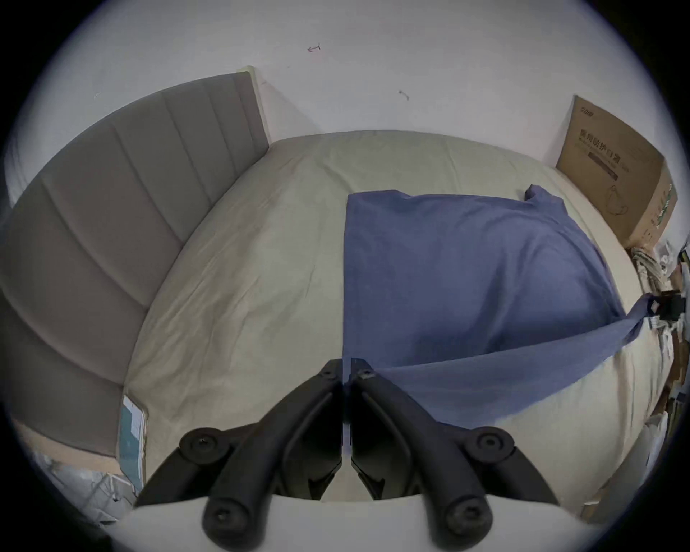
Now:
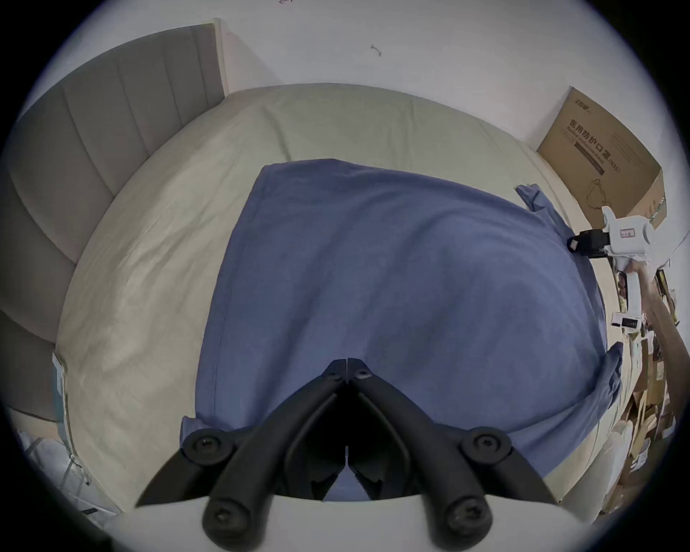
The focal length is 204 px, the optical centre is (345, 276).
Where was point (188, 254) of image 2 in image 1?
[310, 314]
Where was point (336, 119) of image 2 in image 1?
[394, 176]
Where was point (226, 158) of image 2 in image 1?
[312, 220]
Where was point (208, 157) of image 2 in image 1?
[291, 217]
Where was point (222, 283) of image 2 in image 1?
[354, 338]
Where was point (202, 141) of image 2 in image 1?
[274, 197]
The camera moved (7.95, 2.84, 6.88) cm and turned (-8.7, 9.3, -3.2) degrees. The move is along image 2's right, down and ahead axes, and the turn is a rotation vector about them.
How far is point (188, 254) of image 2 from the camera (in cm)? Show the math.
Same point in image 1: (310, 314)
Lens distortion: too large to triangulate
Estimated depth: about 17.1 cm
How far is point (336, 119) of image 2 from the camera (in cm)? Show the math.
Same point in image 1: (394, 176)
Lens distortion: too large to triangulate
Estimated depth: about 33.4 cm
